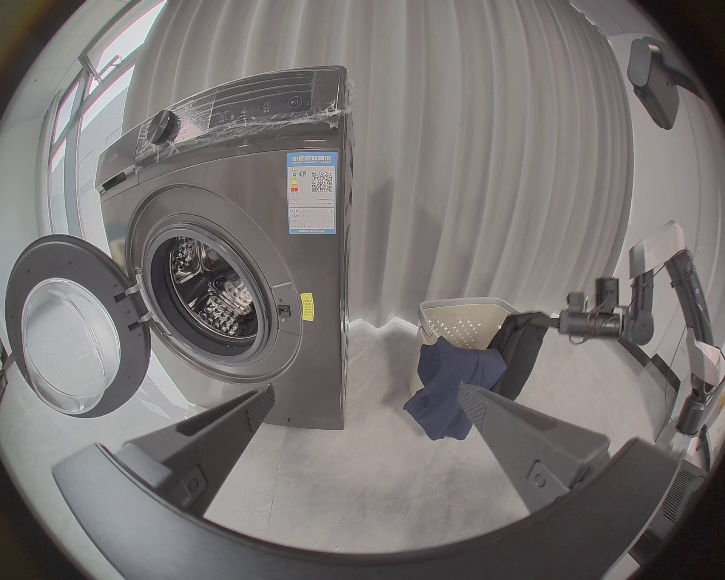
From the viewpoint of this photo, the washing machine seen at (250, 250) is 28.1 centimetres away.
Relative to the camera, the point at (455, 451) sits at a depth of 47.2 centimetres.
Between the drum seen at (209, 291) and the point at (326, 243), the nearer to the camera turns out to be the point at (326, 243).
As far as I can tell, the point at (429, 252) is 85.8 centimetres from the camera.
Straight-line distance, the washing machine seen at (250, 250) to the point at (455, 451): 76.8 centimetres.
Out of the point at (229, 200) and the point at (432, 192), the one further from the camera is the point at (432, 192).
Seen from the camera, the point at (301, 311) lies at a depth of 32.1 centimetres.
The depth at the point at (476, 249) is 81.8 centimetres.
